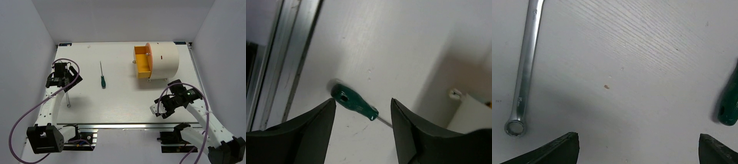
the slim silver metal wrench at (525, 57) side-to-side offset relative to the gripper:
Left by 4.9 in.
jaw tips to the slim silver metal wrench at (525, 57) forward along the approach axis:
4.6 in.
